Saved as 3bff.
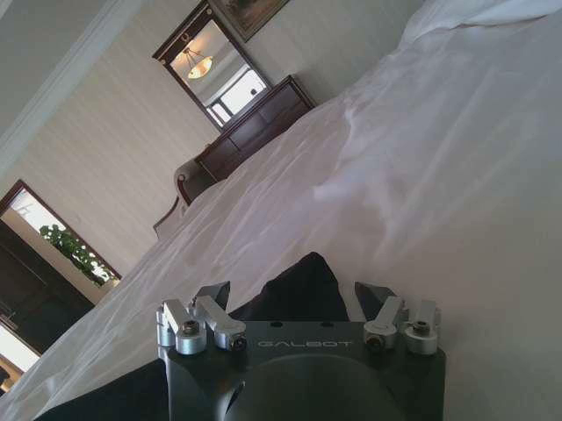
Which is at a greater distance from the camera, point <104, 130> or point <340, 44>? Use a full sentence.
Given point <104, 130> and point <340, 44>, the farther one from the lens is point <104, 130>.
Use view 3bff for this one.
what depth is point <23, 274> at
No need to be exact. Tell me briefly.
Point <23, 274> has a depth from the camera of 4.2 m.
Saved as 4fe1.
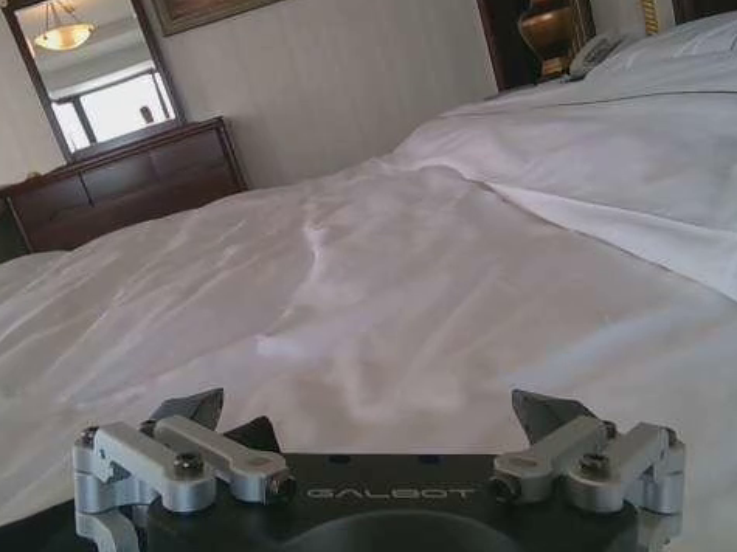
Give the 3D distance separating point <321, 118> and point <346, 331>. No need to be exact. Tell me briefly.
Point <321, 118> and point <346, 331> sit about 3.2 m from each other.
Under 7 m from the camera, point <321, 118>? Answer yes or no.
yes
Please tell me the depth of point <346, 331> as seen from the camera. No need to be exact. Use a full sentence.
From the viewpoint of this photo, point <346, 331> is 0.5 m away.
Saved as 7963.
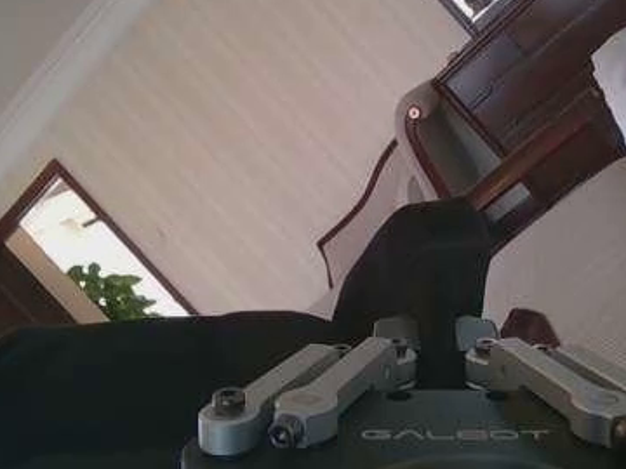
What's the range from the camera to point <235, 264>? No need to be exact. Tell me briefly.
The z-distance from the camera to point <235, 264> is 4.1 m.
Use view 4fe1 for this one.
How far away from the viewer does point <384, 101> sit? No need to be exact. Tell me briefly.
The camera sees point <384, 101> at a depth of 3.5 m.
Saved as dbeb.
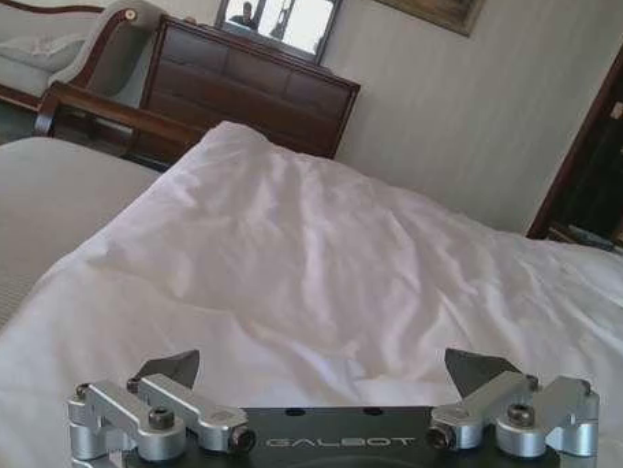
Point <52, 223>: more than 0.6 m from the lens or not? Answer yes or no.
yes
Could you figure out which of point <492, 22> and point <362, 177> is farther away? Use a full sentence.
Looking at point <492, 22> and point <362, 177>, the one further back is point <492, 22>.
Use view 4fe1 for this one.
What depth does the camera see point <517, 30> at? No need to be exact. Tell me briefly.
Point <517, 30> has a depth from the camera of 3.3 m.
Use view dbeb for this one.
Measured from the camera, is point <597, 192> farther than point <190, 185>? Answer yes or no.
yes
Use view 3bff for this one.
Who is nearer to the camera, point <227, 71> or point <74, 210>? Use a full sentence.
In the comparison between point <227, 71> and point <74, 210>, the closer to the camera is point <227, 71>.
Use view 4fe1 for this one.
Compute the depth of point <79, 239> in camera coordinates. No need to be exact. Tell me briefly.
The depth of point <79, 239> is 3.0 m.
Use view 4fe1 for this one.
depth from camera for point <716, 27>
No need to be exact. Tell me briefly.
The image puts point <716, 27> at a depth of 1.4 m.
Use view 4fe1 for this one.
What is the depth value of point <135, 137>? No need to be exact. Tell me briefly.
Along the camera's viewing axis, point <135, 137> is 3.3 m out.
